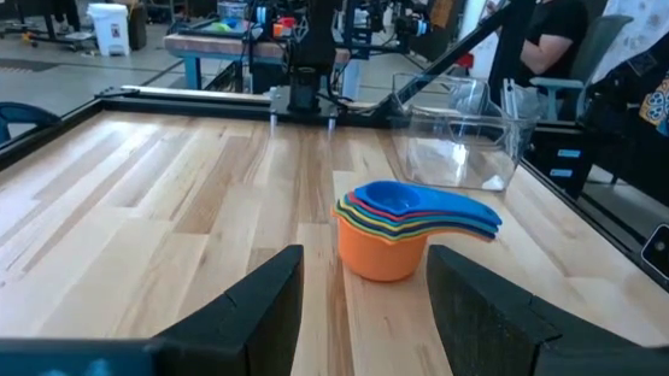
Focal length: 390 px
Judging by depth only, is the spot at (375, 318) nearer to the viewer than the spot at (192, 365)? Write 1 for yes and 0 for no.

0

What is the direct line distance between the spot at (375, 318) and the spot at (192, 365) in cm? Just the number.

29.1

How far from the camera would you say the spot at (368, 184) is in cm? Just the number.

35.7

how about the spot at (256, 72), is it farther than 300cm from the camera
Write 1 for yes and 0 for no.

0

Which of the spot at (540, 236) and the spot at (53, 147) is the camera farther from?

spot at (53, 147)

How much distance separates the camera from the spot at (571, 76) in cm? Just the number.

231.7

